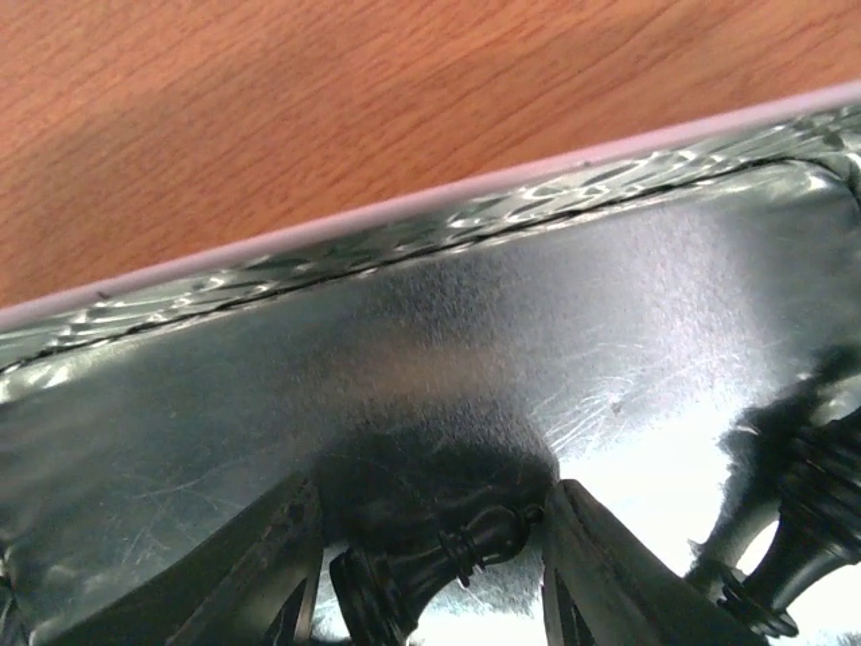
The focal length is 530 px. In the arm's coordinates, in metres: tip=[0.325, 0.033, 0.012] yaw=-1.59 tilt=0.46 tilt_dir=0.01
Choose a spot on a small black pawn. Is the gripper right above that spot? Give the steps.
Small black pawn: pixel (384, 591)
Spot straight below the gripper: (438, 494)
Offset right in the picture ≈ -0.011 m
Offset up in the picture ≈ -0.016 m
Picture right, in the arm's axes = (cos(yaw), sin(yaw)) = (cos(-1.59), sin(-1.59)) = (-0.019, -1.000)
Picture up, in the arm's axes = (-sin(yaw), cos(yaw)) = (1.000, -0.019)
Move = offset right × picture right + offset up × picture up = -0.011 × (-0.019, -1.000) + (-0.016) × (1.000, -0.019) = (-0.016, 0.011) m
Goal = tip + move = (0.325, 0.033) + (-0.016, 0.011) = (0.309, 0.044) m
Distance to move = √((-0.016)² + 0.011²) = 0.019 m
Lined up (within 0.02 m)? 0.019 < 0.02, so yes
